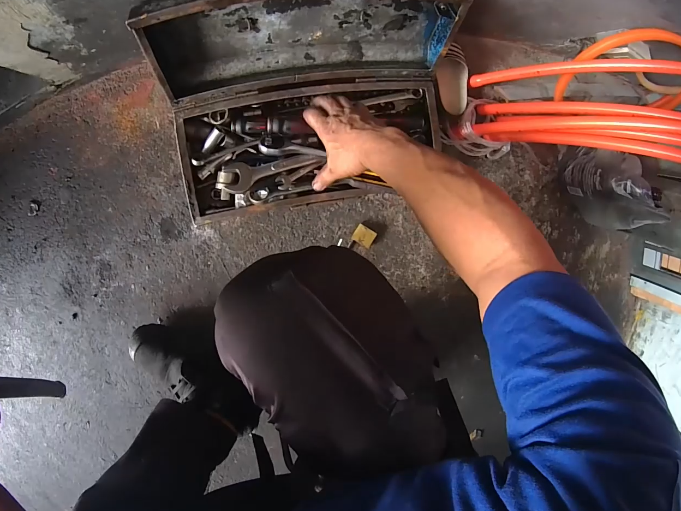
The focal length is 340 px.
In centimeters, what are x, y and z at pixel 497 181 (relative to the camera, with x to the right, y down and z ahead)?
(32.4, -15.7, 62.7)

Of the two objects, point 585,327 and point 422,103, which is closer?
point 585,327

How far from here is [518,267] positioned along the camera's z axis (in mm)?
244

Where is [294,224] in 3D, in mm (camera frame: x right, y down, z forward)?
(-77, -53, 565)

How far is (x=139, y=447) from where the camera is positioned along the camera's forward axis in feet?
1.91

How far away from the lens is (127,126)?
0.45m

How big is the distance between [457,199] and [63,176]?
2.040ft

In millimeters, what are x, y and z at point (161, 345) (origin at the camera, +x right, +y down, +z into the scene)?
(-337, 168, 554)

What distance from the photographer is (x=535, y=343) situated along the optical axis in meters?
0.20

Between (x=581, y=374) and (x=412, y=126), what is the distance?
0.48 meters

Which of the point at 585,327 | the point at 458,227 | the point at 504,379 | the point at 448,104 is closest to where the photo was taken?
the point at 585,327

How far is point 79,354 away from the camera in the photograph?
523mm

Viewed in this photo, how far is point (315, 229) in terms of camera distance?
574 millimetres

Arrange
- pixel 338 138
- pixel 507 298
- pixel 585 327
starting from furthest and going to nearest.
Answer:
pixel 338 138 > pixel 507 298 > pixel 585 327

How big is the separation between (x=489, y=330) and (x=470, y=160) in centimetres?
44.5

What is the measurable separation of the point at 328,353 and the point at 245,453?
0.29 m

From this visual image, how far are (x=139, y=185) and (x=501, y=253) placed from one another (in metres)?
0.53

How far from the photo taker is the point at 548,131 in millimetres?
420

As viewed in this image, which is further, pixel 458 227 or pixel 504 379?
pixel 458 227

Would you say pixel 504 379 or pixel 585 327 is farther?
pixel 504 379

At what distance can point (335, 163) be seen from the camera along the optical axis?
1.431ft

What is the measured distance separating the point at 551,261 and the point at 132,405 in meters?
0.76

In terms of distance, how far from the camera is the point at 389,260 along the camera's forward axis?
0.61 metres
